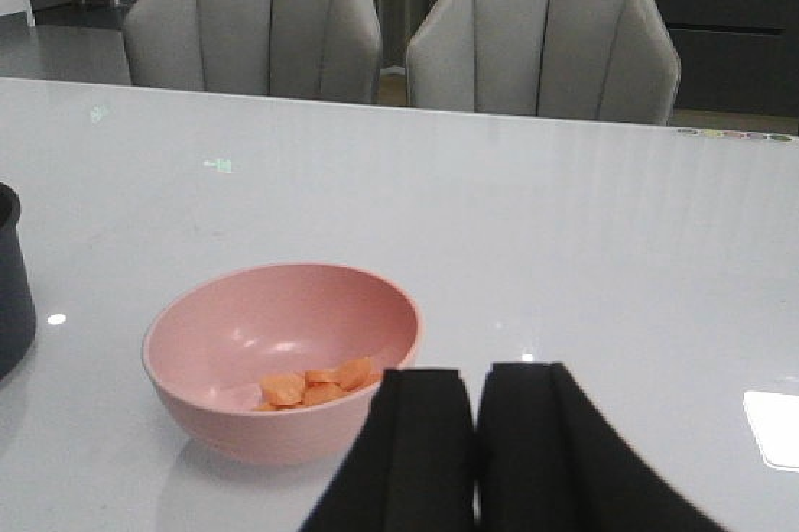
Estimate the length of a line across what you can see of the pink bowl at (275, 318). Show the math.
Physical size ~ 12.2 cm
Edge pixels: (143, 363), (411, 363)
Size in pixels = 411 - 143 = 268 px
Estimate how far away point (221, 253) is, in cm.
54.9
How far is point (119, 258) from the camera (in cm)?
53.4
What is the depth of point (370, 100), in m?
1.303
